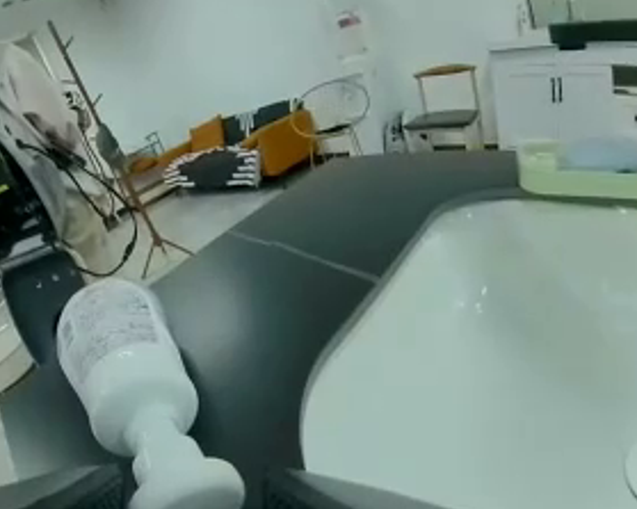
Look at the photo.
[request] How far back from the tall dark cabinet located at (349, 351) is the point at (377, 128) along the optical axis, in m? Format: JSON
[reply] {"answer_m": null}
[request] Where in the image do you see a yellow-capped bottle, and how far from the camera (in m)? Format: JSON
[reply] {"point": null, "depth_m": null}
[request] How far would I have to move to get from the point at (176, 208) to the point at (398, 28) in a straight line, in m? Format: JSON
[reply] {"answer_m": 2.44}
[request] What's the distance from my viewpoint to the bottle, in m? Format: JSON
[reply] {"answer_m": 0.13}
